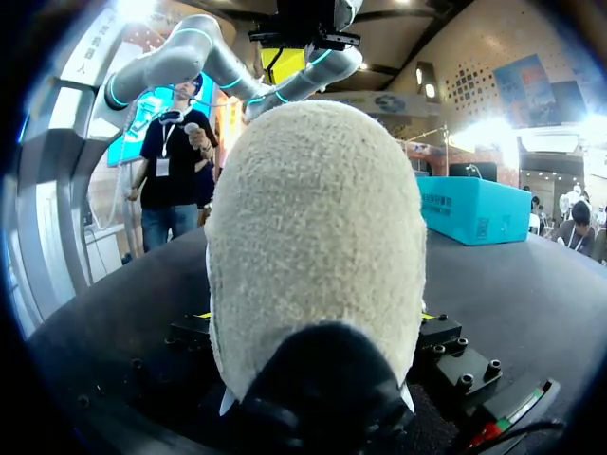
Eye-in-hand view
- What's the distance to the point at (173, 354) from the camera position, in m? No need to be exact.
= 0.05
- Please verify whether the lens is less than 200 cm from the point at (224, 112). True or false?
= False.
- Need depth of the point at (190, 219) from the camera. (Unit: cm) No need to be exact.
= 102
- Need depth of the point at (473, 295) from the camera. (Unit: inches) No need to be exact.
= 6
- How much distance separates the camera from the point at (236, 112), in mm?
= 4000
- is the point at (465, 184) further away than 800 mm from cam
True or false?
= False.
